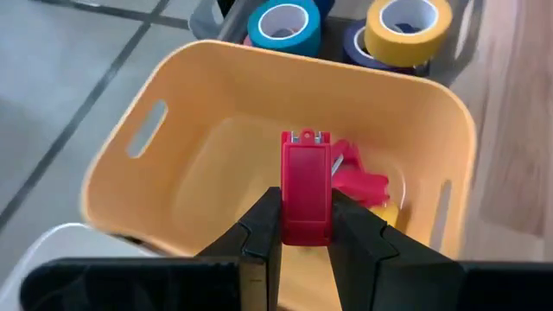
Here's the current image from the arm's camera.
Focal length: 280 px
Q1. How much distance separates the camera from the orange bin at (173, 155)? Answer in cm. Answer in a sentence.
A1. That's 22.8 cm.

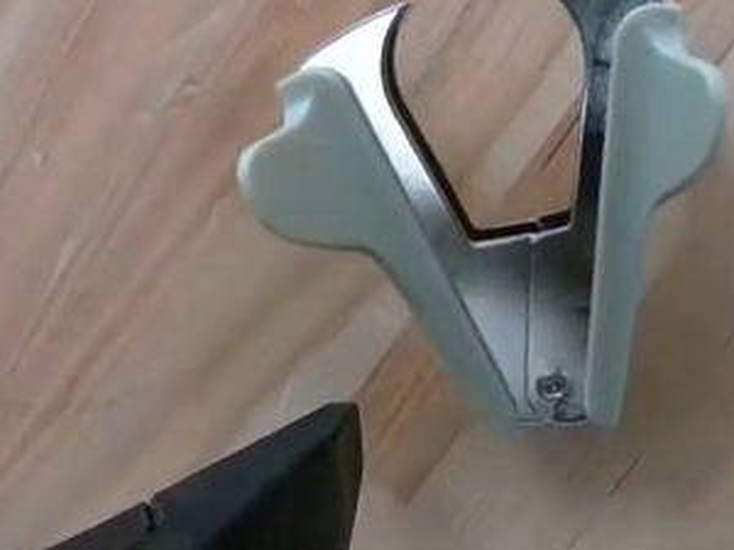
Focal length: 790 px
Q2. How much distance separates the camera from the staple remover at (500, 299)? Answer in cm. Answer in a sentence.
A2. That's 9.4 cm.

